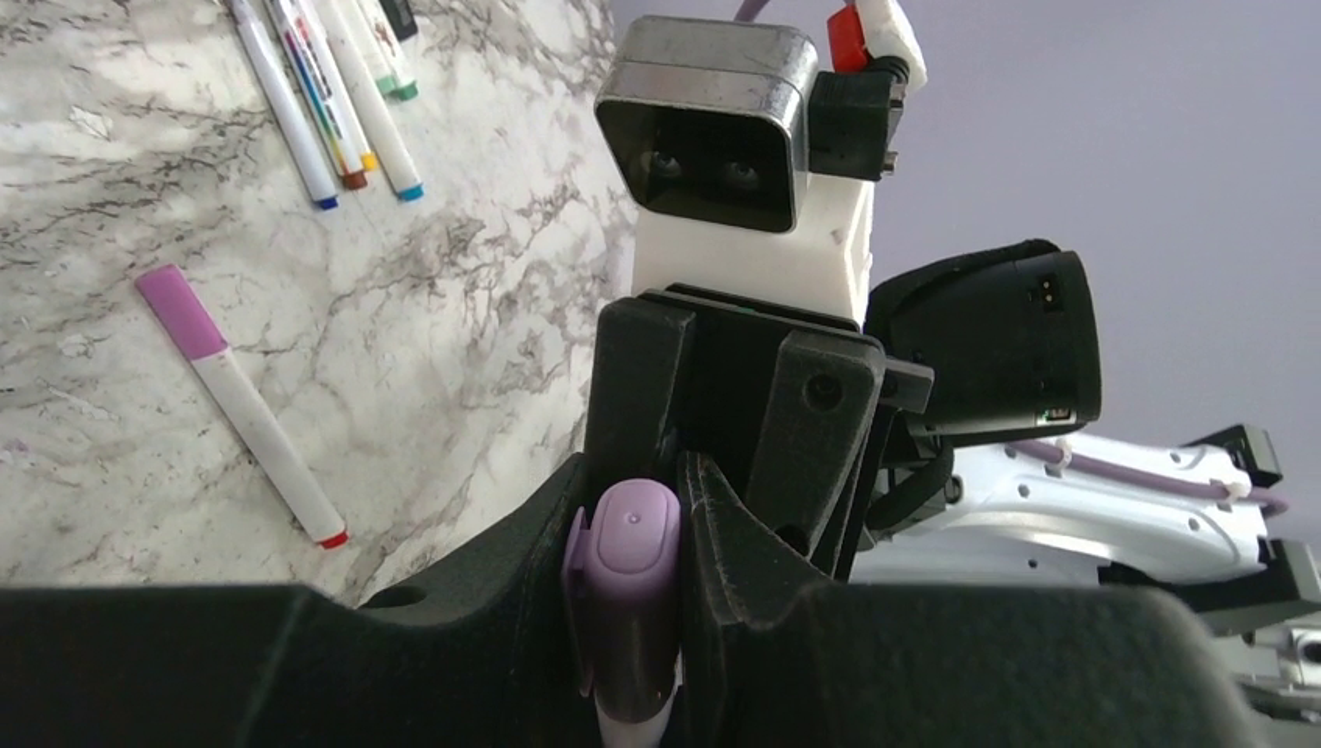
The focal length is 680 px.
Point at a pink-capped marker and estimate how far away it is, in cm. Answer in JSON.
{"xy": [162, 284], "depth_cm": 21.4}
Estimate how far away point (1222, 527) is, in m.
0.324
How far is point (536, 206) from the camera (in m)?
0.461
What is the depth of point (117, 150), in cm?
20.9
